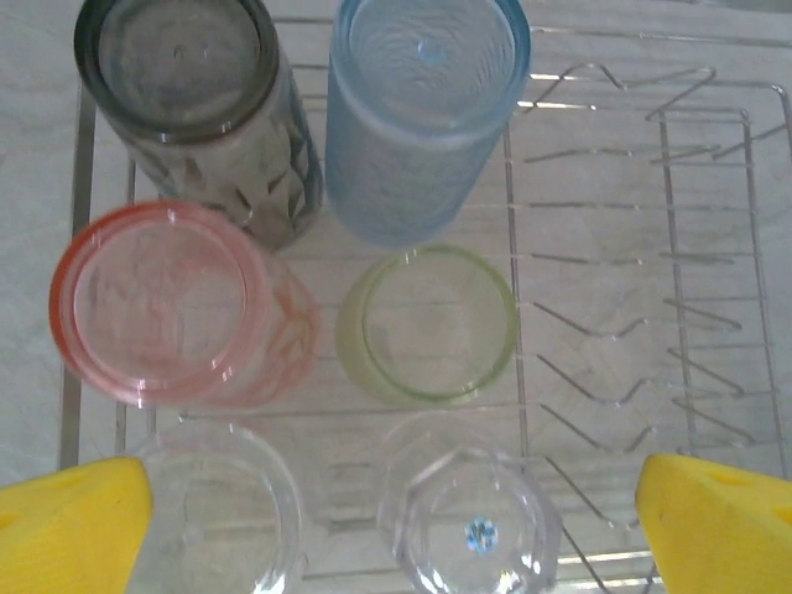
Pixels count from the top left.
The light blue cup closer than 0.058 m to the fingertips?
No
